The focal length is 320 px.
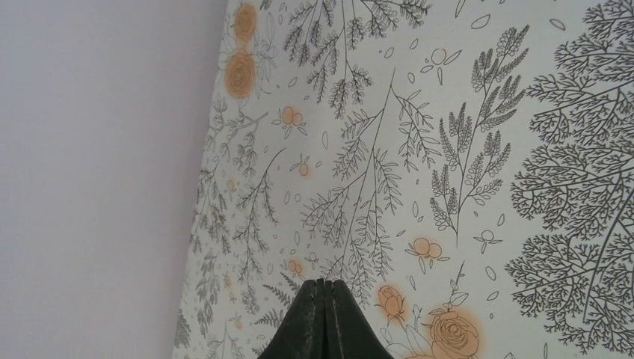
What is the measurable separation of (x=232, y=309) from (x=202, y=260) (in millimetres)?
60

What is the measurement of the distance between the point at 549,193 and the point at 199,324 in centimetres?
34.8

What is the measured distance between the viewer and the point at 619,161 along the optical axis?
133 mm

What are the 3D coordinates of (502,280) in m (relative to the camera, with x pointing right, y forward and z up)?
(0.095, 0.165, -0.053)

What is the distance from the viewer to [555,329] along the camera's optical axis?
154mm

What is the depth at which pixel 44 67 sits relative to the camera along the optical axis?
7.97 inches

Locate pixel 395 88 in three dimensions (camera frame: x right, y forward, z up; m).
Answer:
(0.045, 0.189, 0.052)

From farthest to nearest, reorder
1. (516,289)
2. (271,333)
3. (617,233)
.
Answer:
(271,333) → (516,289) → (617,233)

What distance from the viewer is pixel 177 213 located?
334 mm

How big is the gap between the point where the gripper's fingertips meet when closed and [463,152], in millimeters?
116

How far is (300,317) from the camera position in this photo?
0.068 m

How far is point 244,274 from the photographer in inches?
11.63

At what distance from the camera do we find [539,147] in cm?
14.9

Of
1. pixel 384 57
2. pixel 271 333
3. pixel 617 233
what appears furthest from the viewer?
pixel 271 333

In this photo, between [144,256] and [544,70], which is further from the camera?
[144,256]

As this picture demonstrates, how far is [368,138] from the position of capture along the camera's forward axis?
203 millimetres

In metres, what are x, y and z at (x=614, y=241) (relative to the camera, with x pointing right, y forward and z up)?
(0.127, 0.137, -0.027)

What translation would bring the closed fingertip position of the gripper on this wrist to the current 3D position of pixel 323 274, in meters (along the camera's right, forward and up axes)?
(0.002, 0.143, -0.036)

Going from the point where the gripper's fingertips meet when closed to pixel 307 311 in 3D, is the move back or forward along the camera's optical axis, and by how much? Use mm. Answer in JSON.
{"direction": "back", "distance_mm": 25}

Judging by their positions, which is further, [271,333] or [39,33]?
[271,333]

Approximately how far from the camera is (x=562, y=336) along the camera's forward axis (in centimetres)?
15.2

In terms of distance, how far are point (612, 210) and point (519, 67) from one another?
2.91 inches

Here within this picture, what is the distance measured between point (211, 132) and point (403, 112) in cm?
18.7

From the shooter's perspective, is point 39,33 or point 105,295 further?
point 105,295

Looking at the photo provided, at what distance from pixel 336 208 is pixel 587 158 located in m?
0.138

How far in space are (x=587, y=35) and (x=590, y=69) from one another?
14mm

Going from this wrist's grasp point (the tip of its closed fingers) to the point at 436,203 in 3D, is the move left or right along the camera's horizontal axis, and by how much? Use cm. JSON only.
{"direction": "right", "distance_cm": 6.4}
